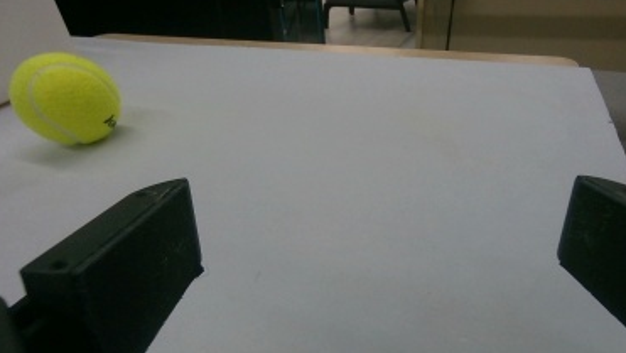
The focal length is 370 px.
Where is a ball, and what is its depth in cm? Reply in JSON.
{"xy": [64, 98], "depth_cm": 25.0}
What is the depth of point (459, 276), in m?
0.167
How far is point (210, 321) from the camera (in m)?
0.155
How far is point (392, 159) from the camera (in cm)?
24.8
